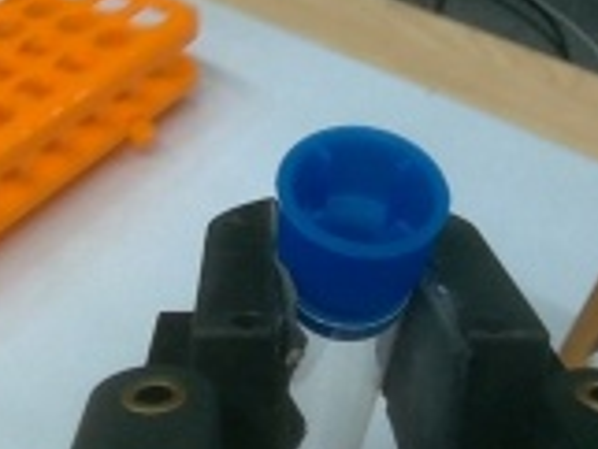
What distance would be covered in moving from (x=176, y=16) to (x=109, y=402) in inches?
12.20

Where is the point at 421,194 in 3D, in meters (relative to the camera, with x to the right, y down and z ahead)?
(0.013, -0.003, 0.087)

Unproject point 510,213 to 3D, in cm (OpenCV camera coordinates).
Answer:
(8.8, -0.5, 34.2)

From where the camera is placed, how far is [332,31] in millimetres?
476

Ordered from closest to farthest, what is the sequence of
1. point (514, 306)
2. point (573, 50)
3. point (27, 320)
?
point (514, 306) < point (27, 320) < point (573, 50)

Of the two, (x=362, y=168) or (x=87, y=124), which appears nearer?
(x=362, y=168)

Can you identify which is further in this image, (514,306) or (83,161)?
(83,161)

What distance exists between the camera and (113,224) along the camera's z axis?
13.01 inches

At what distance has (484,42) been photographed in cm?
47.3

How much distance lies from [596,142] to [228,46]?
19.3 cm

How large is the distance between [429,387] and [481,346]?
0.01m

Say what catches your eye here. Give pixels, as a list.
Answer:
- capped tube (358, 231)

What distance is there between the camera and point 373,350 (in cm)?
9.2

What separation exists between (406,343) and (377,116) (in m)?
0.30

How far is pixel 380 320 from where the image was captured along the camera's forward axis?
8.8 cm

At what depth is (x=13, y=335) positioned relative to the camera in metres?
0.29

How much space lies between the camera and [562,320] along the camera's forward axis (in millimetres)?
302

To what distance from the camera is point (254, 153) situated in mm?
365
